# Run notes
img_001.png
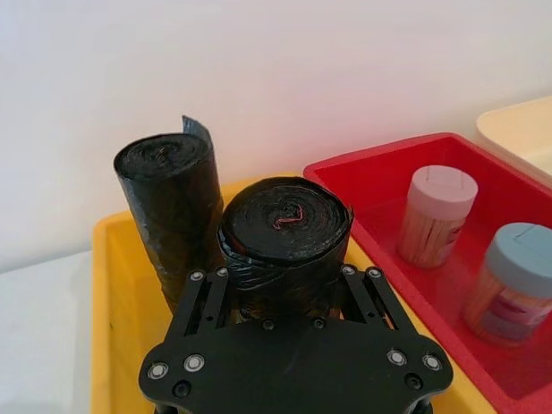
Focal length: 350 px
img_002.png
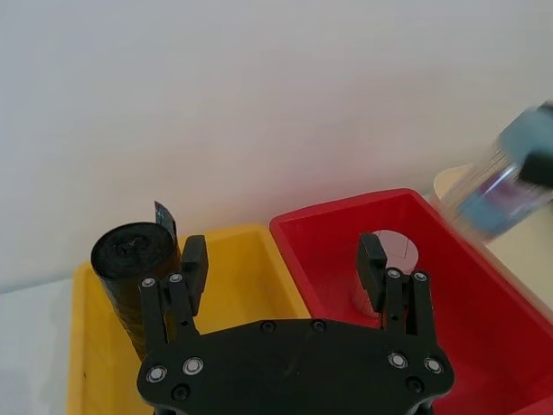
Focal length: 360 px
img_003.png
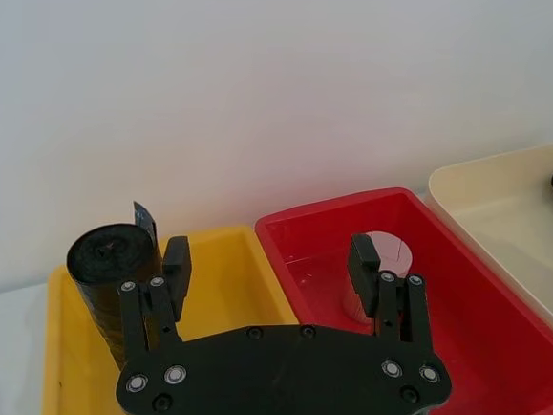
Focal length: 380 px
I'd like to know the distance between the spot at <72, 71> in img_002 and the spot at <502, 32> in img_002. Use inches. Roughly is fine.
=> Around 18 inches.
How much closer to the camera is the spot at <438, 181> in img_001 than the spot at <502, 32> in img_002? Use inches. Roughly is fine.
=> 4 inches.
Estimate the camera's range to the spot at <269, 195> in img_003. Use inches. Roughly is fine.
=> Around 18 inches.
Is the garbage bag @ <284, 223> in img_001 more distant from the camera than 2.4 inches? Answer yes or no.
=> Yes.
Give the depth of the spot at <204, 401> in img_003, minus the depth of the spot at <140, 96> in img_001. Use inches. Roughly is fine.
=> -9 inches.
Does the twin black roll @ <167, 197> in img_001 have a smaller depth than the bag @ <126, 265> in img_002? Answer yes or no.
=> Yes.
